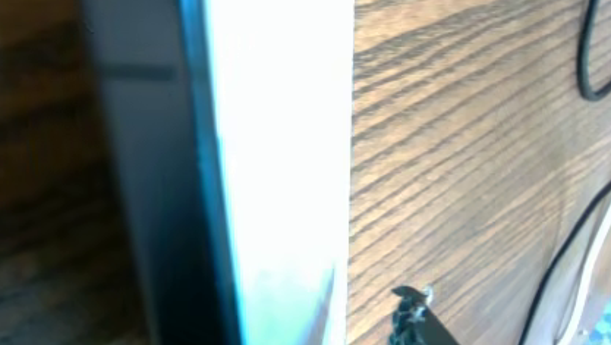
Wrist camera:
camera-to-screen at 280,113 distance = 9.2 centimetres.
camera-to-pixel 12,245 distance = 7.0 centimetres.
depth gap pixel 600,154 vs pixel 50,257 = 27.4 centimetres.
